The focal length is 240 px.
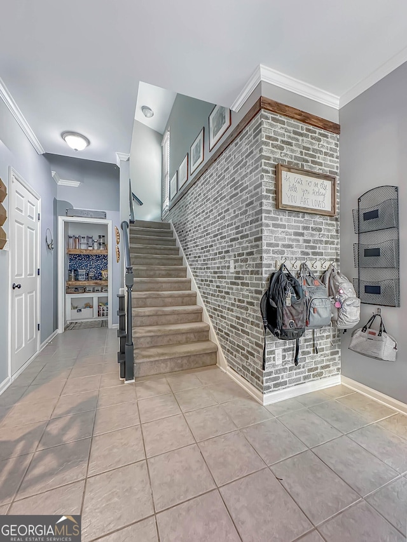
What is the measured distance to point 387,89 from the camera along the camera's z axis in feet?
6.48

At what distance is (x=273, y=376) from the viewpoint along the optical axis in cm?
207

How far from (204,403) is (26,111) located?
356 centimetres

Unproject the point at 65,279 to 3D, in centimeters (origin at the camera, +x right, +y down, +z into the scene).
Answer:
(-276, 17, 473)

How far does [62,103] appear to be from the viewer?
8.22ft

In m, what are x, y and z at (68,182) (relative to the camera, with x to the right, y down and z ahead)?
(-2.58, -1.69, 4.52)

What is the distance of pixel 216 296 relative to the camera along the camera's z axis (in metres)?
2.93

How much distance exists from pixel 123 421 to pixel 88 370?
1150mm

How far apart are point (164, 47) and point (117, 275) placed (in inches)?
149

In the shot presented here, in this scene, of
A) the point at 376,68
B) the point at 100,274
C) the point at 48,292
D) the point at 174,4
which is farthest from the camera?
the point at 100,274

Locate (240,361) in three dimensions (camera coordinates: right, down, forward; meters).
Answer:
(0.37, 0.91, 2.38)

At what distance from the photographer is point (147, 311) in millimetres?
3018

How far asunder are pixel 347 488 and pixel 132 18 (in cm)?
317

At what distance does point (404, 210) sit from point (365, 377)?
1489 mm

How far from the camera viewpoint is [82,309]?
567cm

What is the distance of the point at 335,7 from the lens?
1557 mm

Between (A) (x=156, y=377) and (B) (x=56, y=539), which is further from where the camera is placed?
(A) (x=156, y=377)

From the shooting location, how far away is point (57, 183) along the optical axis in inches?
175

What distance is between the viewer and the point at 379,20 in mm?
1631

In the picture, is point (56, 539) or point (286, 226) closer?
point (56, 539)

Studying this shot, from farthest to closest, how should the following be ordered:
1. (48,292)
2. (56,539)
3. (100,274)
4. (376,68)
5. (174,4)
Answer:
(100,274)
(48,292)
(376,68)
(174,4)
(56,539)

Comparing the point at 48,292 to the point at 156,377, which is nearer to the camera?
the point at 156,377

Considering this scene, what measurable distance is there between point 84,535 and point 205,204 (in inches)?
122
